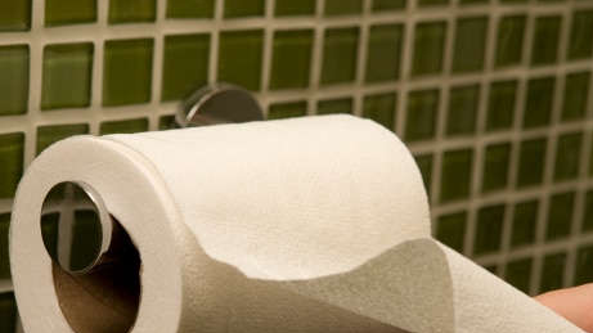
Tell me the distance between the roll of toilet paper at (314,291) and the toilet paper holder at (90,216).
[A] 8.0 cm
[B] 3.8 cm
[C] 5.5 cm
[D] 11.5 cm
[A]
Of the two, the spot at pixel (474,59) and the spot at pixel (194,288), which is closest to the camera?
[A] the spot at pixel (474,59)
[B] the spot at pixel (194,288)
[B]
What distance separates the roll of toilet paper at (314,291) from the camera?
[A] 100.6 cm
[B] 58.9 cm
[B]
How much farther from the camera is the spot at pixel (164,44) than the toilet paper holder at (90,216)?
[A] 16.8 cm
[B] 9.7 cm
[B]
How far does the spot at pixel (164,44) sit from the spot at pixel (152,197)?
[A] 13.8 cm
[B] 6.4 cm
[A]
